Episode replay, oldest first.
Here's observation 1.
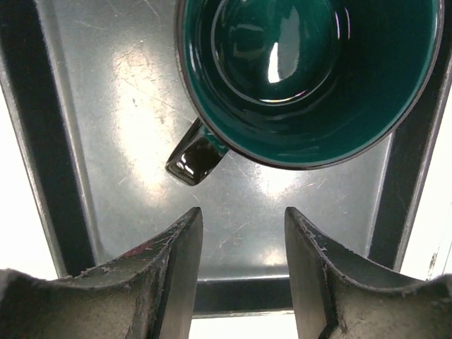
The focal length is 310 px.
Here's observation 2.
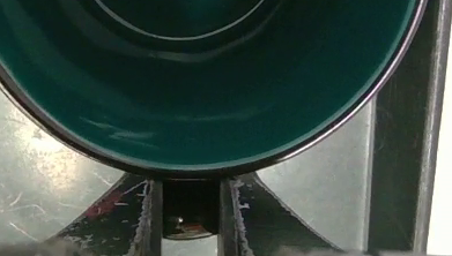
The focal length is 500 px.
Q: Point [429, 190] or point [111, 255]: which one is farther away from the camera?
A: The more distant is point [429, 190].
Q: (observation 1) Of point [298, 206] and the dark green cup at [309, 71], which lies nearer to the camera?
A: That would be the dark green cup at [309, 71].
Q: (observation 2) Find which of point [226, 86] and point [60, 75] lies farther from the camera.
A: Farther: point [226, 86]
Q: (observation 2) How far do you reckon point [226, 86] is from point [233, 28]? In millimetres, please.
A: My estimate is 25 mm.
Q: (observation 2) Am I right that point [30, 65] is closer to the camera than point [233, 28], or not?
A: Yes.
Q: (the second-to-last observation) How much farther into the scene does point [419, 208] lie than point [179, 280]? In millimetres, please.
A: 96 mm.
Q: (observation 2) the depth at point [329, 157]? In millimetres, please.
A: It's about 212 mm away.
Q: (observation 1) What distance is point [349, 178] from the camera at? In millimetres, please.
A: I'd estimate 211 mm.
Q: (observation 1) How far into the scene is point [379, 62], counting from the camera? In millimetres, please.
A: It's 135 mm away.
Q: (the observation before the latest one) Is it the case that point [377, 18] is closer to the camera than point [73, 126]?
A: Yes.
